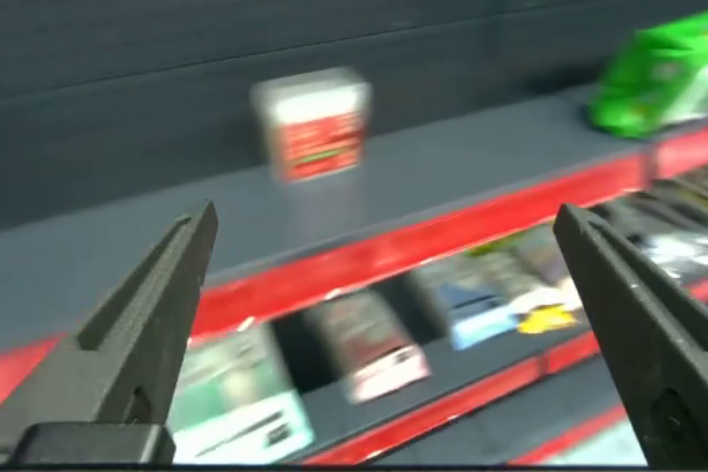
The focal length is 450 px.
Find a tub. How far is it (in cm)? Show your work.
Position in the image: (313, 123)
Edge pixels: (307, 74), (327, 173)
Apparent size = √((327 − 307)² + (173 − 74)²) = 101 px
Physical size ≈ 9.7 cm
Depth = focal length × physical size ÷ apparent size = 450 × 9.7 ÷ 101 = 43.2 cm
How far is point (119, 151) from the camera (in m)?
0.528
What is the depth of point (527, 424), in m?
1.066
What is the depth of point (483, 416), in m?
1.071
